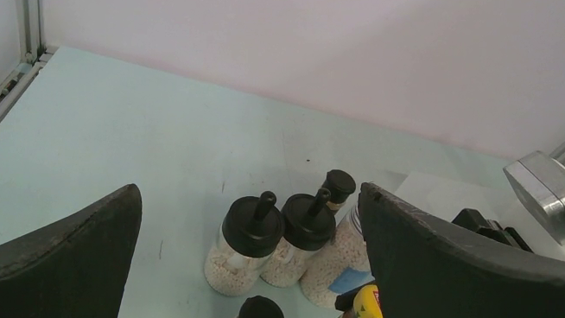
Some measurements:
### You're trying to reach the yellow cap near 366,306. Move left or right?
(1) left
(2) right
2

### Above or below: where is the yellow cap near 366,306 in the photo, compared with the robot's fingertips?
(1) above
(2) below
2

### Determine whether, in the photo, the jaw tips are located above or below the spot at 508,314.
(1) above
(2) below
1

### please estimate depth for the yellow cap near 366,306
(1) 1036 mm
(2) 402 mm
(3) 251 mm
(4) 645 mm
3

